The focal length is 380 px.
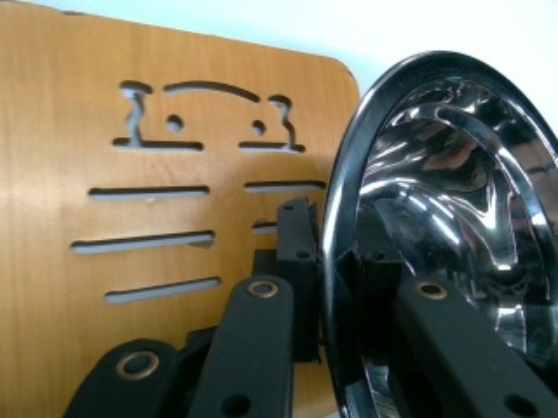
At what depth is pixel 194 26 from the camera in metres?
0.144

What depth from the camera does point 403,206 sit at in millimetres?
155

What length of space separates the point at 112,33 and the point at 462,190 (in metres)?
0.148

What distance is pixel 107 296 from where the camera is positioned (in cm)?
10.8

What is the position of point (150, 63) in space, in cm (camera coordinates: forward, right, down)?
(12.8, -4.3, -4.9)

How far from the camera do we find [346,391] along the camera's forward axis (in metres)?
0.075

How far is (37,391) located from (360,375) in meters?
0.081

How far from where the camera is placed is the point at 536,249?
0.160 meters

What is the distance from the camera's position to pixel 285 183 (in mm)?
144

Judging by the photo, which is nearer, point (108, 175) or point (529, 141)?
point (108, 175)

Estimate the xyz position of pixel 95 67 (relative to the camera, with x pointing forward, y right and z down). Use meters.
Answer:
(0.119, -0.057, -0.044)

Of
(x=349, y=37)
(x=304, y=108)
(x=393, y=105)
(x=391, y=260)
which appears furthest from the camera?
(x=349, y=37)

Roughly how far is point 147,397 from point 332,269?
0.042m

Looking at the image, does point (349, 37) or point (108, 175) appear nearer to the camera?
point (108, 175)

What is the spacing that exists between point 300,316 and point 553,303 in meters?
0.133

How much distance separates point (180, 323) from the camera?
0.381 feet

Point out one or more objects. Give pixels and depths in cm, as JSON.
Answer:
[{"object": "bowl", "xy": [478, 235], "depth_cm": 16.3}, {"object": "board", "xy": [95, 175], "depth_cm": 11.3}]

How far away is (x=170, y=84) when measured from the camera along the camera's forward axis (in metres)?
0.130
